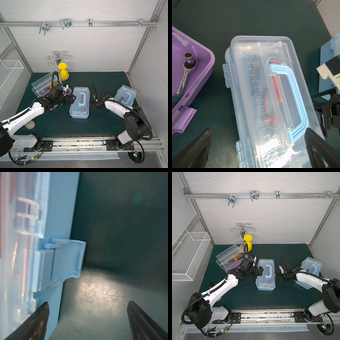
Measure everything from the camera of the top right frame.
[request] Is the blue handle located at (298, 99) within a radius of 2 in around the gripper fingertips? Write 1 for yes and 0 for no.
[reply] 0
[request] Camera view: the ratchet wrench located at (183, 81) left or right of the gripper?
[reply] Left
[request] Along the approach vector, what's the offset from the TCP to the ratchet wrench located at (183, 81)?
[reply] Around 5.3 in
